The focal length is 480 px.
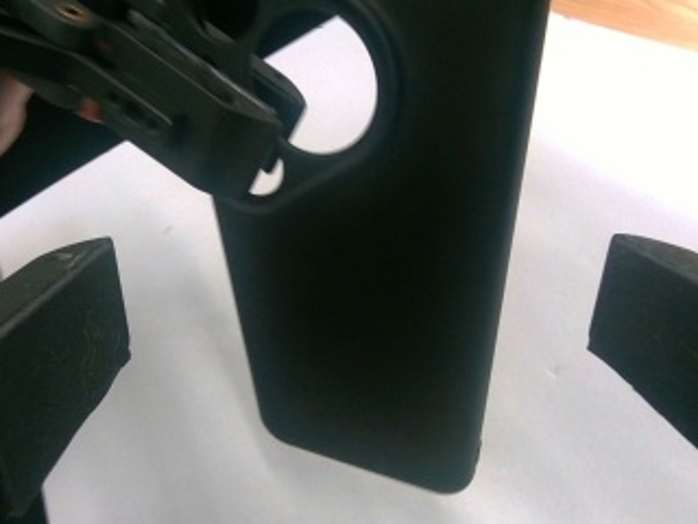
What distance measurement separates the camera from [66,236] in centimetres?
37.8

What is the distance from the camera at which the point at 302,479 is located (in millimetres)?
222

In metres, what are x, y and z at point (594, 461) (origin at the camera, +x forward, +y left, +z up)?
(0.202, -0.102, -0.083)

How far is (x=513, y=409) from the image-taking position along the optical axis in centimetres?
22.2

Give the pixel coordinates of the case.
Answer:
(387, 284)

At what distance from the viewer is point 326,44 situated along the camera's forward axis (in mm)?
476

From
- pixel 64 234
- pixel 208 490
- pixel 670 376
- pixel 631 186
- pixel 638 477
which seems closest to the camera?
pixel 670 376

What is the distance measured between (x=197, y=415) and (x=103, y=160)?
0.304 m

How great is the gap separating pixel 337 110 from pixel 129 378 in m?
0.264

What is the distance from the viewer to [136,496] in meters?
0.234

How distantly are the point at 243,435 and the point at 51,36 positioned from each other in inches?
7.92

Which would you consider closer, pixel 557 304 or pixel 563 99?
pixel 557 304

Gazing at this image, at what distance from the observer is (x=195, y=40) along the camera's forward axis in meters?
0.119

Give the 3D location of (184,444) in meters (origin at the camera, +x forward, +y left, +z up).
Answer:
(0.246, 0.087, -0.096)

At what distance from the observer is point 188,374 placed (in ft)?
0.890

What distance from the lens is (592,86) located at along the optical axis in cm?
34.6

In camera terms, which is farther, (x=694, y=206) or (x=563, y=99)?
(x=563, y=99)

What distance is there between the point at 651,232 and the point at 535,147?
9.3 centimetres
